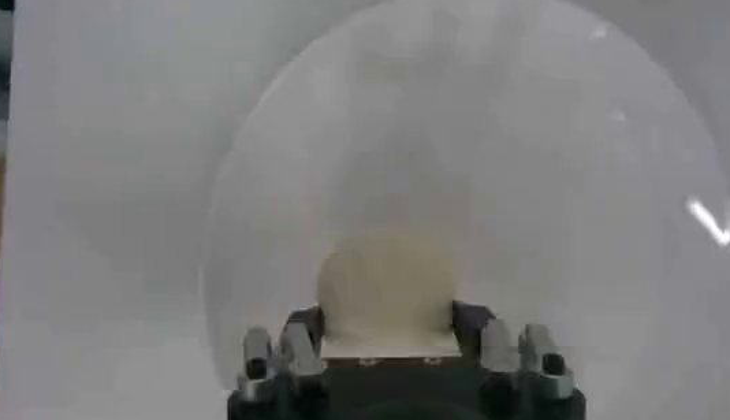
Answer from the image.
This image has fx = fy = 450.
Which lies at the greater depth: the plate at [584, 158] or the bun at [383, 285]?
The plate
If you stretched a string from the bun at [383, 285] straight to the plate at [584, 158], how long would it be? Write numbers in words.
Sixteen centimetres
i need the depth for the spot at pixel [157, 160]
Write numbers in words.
Twenty-four centimetres
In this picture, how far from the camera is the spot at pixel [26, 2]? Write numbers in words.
Twenty-three centimetres
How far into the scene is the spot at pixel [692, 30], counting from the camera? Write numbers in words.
Twenty-eight centimetres
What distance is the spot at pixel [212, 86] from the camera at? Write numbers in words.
Twenty-four centimetres
